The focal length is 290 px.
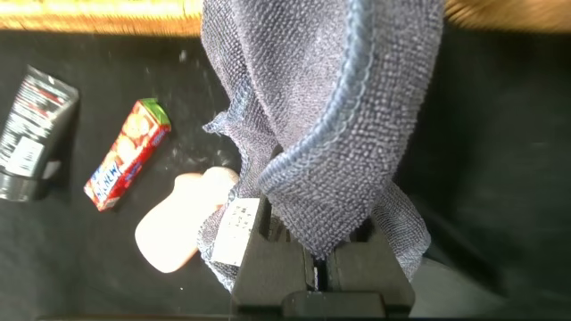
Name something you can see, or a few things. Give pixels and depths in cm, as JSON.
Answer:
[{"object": "black squeeze tube", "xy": [27, 134], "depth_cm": 28.2}]

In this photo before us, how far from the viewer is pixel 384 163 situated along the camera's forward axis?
7.3cm

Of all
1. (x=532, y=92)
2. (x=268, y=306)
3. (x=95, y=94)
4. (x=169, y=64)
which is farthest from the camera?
(x=95, y=94)

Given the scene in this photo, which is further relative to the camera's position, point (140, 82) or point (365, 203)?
point (140, 82)

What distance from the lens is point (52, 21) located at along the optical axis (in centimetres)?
24.0

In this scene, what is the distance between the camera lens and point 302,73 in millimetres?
89

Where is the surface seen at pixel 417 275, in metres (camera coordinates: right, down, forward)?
(0.077, 0.064, 0.165)

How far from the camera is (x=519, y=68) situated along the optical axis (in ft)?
0.501

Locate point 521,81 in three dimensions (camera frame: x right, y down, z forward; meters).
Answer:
(0.127, -0.044, 0.154)

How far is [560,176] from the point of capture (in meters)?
0.156

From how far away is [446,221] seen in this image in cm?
18.2

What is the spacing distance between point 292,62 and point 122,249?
0.303 metres

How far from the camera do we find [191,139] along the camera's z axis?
24.3 cm

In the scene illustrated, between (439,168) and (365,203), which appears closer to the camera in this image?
(365,203)

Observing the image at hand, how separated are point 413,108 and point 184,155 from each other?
216 mm

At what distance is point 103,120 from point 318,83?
27.0cm

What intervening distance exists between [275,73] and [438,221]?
0.150 m

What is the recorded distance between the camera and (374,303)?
0.067 meters
